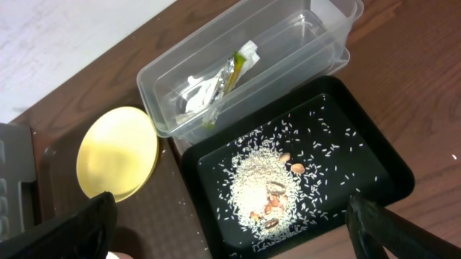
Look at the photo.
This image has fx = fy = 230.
Relative to the gripper, the yellow plate near 119,147 is on the left.
The side of the gripper that the black tray near 383,180 is on is the right.
Along where the gripper points, the separation between its tips and the black tray near 383,180 is seven inches.
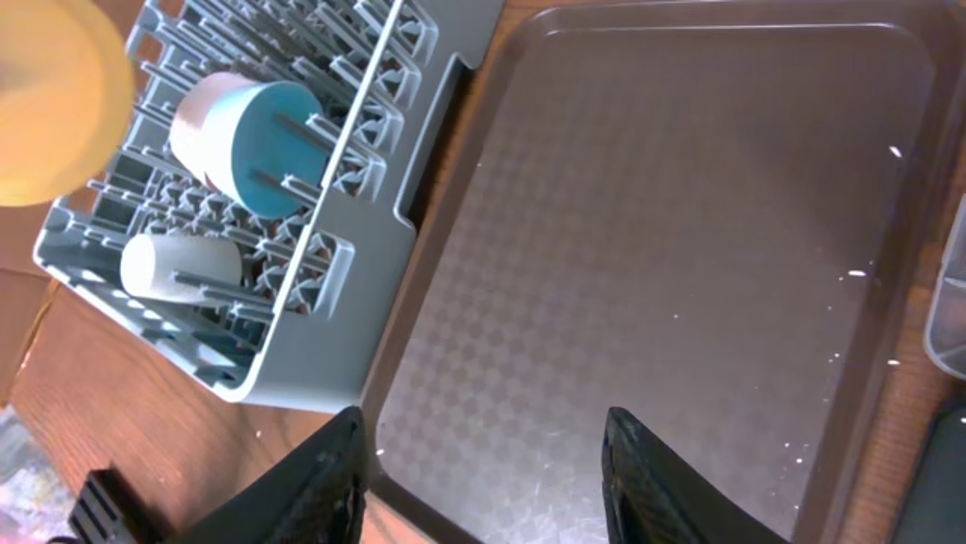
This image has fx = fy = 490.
Relative to the gripper, the yellow plate near 65,67 is on the left.
The side of the gripper that the dark brown serving tray near 661,265 is on is the right.
Along where the gripper points, the separation between its tips and the dark brown serving tray near 661,265 is eight inches.
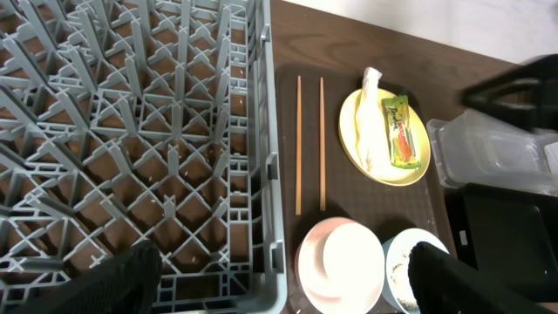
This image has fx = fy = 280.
Relative to the gripper, the yellow plate near 392,175 is on the right.
Along where the gripper points, the separation between its tips and the yellow plate near 392,175 is fourteen inches.
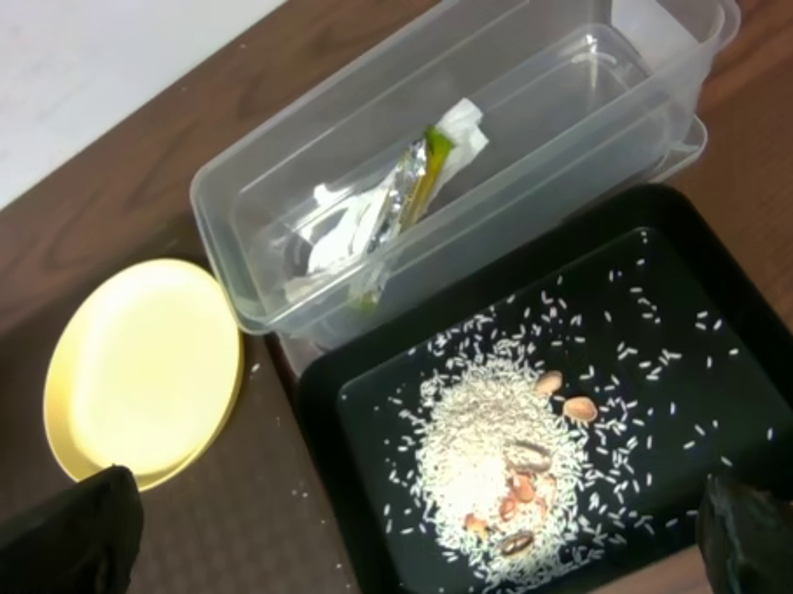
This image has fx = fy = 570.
Relative to the gripper, the yellow plate near 147,357 is on the left.
Along where the gripper points, the separation between its tips and the yellow plate near 147,357 is thirteen inches.
